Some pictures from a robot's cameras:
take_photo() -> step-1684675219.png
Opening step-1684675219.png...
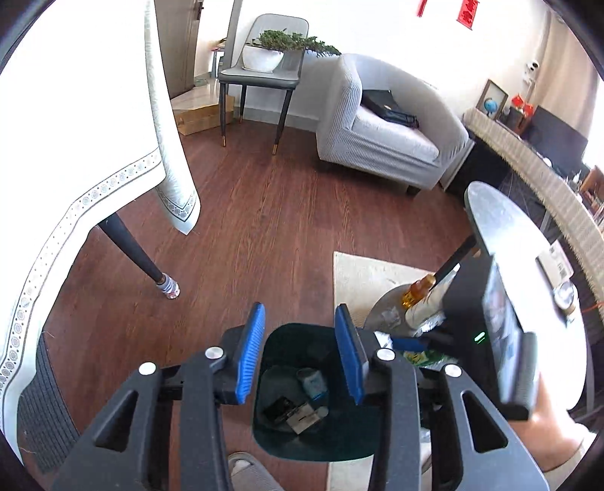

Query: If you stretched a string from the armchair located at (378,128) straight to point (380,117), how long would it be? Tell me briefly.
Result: Close to 15.6 centimetres.
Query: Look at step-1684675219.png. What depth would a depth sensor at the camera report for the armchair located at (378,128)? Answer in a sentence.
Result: It's roughly 91.1 centimetres from the lens.
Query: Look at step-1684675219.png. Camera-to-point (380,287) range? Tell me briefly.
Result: 79.7 centimetres.
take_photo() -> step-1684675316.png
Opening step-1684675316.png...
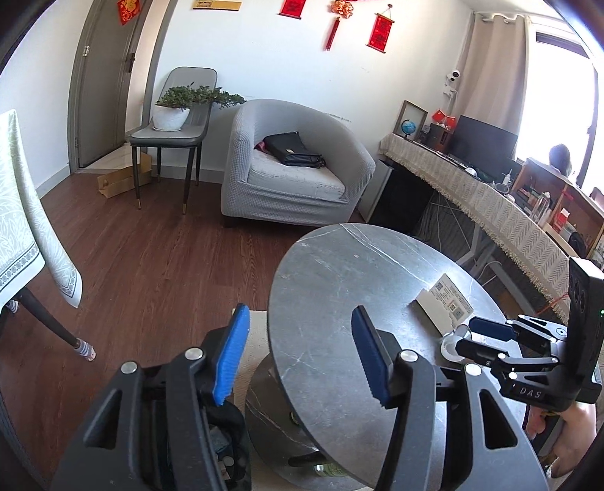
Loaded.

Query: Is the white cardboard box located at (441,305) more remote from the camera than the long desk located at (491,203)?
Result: Nope
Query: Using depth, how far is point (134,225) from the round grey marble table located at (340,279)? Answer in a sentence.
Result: It comes to 116.6 centimetres.
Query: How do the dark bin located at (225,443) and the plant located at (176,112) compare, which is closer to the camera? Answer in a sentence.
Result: I'd say the dark bin.
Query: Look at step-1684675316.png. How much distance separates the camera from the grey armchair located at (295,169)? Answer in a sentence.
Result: It's 110.5 centimetres away.
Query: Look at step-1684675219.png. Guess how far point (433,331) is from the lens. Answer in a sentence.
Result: Point (433,331) sits about 19.8 centimetres away.
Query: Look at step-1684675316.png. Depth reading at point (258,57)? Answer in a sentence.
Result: It's 110.4 centimetres away.
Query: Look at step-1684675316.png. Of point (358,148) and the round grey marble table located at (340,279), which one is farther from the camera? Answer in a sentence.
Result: Point (358,148) is more distant.
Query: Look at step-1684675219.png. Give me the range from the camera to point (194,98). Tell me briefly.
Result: Somewhere near 171.4 centimetres.
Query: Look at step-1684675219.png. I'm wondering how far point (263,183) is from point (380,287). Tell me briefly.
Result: Roughly 66.9 centimetres.
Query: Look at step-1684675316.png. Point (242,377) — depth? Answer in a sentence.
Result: It's about 61.2 centimetres away.
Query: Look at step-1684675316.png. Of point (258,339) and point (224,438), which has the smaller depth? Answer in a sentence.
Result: It looks like point (224,438) is nearer.
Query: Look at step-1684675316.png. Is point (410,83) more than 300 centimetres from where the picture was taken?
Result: Nope
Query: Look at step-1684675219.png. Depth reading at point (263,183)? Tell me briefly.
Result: Roughly 103.0 centimetres.
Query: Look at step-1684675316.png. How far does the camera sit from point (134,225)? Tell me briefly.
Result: 98.8 centimetres, roughly.
